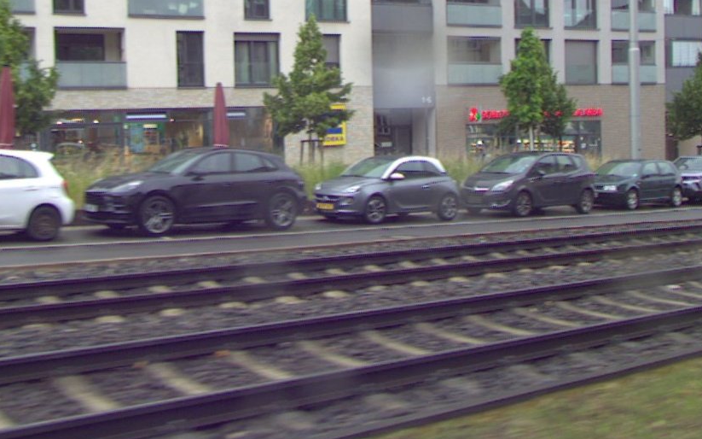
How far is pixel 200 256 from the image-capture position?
11.0 m

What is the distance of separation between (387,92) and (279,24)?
663 cm

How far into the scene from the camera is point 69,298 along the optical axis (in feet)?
28.2

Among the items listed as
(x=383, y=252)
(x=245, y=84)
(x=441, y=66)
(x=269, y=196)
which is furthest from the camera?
(x=441, y=66)

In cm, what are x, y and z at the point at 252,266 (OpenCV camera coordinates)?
(-125, 56, 1047)

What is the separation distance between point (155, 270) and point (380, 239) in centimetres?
459

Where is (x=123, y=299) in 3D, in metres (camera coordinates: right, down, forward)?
(-2.11, 0.72, 7.66)

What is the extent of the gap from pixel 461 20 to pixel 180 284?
35104 mm

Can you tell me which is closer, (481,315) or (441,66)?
(481,315)

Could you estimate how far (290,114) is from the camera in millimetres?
29455

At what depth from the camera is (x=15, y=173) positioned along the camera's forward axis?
14.4 m

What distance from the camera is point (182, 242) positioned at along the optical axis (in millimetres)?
13595

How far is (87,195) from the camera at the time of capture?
15190 mm

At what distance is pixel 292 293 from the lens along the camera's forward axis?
887 centimetres

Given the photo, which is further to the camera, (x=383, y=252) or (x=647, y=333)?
(x=383, y=252)

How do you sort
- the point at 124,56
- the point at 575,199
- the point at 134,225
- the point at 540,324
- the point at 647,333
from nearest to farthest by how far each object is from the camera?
the point at 647,333 < the point at 540,324 < the point at 134,225 < the point at 575,199 < the point at 124,56

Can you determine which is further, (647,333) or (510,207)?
(510,207)

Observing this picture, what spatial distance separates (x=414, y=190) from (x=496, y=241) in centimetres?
601

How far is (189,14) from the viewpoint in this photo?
114ft

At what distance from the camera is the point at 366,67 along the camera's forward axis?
39.6m

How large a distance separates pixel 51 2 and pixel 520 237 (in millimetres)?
24650

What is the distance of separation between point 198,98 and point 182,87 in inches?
32.7

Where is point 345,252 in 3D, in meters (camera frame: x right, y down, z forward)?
(-0.11, 0.42, 11.47)
